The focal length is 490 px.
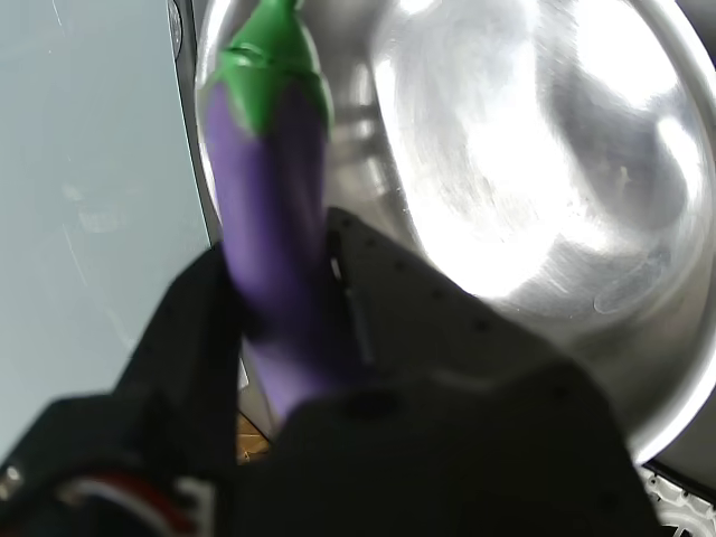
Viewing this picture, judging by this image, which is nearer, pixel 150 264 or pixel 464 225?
pixel 464 225

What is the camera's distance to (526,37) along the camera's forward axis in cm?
17.8

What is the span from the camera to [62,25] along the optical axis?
29.0 cm

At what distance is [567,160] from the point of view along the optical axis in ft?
0.627

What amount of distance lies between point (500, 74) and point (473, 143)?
38 millimetres

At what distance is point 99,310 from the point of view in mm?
417

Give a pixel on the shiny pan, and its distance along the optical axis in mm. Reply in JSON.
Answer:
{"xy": [537, 169], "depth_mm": 203}

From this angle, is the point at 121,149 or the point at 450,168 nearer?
the point at 450,168

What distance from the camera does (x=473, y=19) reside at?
19.1cm

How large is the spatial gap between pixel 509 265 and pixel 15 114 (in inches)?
14.89

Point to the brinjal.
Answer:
[273, 224]

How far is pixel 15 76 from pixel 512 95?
14.22 inches

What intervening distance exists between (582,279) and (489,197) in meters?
0.061

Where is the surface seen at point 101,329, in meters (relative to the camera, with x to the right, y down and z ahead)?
(-0.243, 0.058, 0.425)

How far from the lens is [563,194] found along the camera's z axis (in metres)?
0.199

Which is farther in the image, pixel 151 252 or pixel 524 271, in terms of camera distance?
pixel 151 252

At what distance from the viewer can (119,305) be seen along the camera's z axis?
0.432m

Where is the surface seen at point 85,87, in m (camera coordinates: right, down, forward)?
(-0.220, -0.155, 0.332)

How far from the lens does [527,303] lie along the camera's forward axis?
23.1cm
